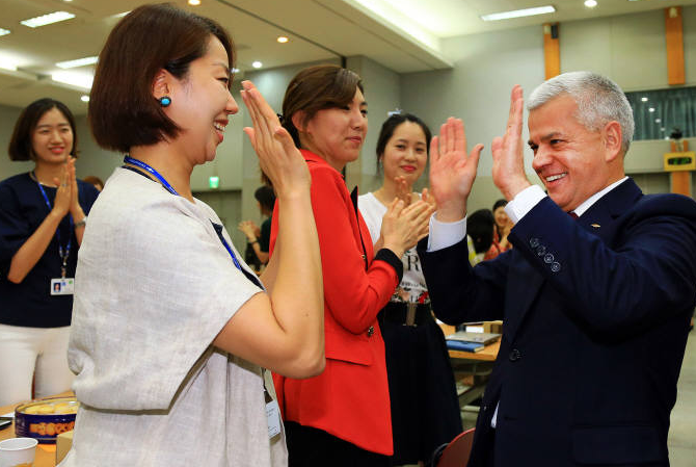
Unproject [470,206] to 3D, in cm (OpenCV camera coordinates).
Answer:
(210, -46, 1077)

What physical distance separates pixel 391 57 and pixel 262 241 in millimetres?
5517

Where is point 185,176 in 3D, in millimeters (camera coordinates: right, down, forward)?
(-317, -111, 1223)

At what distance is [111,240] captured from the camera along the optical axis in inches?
39.8

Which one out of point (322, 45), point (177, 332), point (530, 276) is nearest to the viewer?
point (177, 332)

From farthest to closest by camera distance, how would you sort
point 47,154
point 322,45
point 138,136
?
1. point 322,45
2. point 47,154
3. point 138,136

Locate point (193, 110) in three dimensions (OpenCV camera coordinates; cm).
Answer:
(-29, -23, 118)

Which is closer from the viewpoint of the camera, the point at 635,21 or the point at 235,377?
the point at 235,377

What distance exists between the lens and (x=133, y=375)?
98 centimetres

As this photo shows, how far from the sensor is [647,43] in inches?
383

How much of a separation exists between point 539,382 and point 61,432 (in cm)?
124

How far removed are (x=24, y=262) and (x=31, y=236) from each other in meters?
0.13

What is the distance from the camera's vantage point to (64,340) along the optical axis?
2.80 metres

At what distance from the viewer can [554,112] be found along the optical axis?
60.0 inches

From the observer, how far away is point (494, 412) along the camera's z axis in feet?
4.94

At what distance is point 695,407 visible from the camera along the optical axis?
5499 mm

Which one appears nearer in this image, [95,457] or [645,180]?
[95,457]

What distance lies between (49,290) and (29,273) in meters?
0.13

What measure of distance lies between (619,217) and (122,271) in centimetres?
107

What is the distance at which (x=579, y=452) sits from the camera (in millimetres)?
1299

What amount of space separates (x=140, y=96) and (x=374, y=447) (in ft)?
3.62

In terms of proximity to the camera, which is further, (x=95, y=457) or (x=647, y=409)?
(x=647, y=409)

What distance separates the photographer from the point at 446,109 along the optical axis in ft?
36.1
